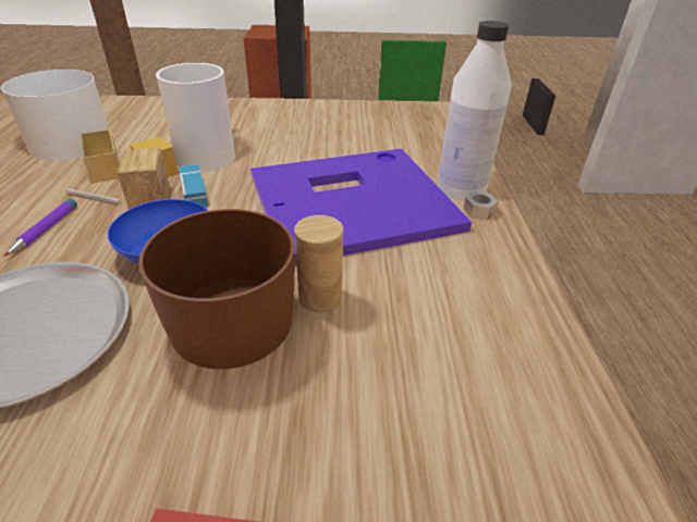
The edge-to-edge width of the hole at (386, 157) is 2.6 centimetres.
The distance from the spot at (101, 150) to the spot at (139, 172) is 18.2 centimetres.
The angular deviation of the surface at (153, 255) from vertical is 2°.
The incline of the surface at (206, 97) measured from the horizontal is 90°.
